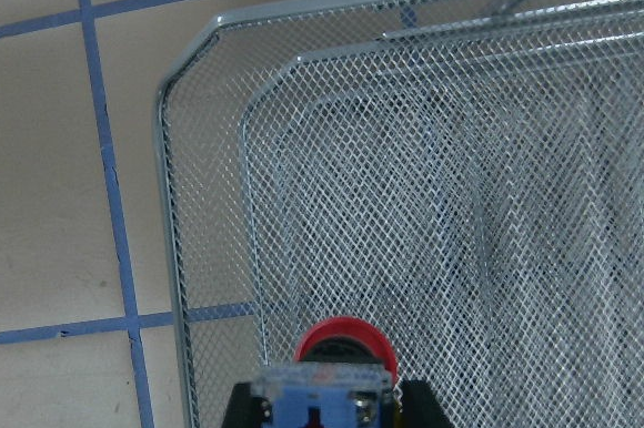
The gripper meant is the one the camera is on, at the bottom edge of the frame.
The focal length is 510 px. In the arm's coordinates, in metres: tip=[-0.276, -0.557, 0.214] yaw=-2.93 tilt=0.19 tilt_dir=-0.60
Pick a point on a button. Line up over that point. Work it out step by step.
Button: pixel (344, 344)
Going straight down, the gripper lands at: (329, 415)
Error right in the picture ≈ 0.005 m
Error up in the picture ≈ 0.016 m
Picture right, in the arm's axes = (cos(yaw), sin(yaw)) = (cos(-2.93), sin(-2.93)) = (-0.978, -0.210)
Picture up, in the arm's axes = (-sin(yaw), cos(yaw)) = (0.210, -0.978)
Move = error right × picture right + error up × picture up = 0.005 × (-0.978, -0.210) + 0.016 × (0.210, -0.978) = (-0.002, -0.017) m
Goal = tip + move = (-0.276, -0.557) + (-0.002, -0.017) = (-0.278, -0.574) m
Length of the move = √((-0.002)² + (-0.017)²) = 0.017 m
Lined up to begin with (within 0.02 m)? 0.017 < 0.02, so yes
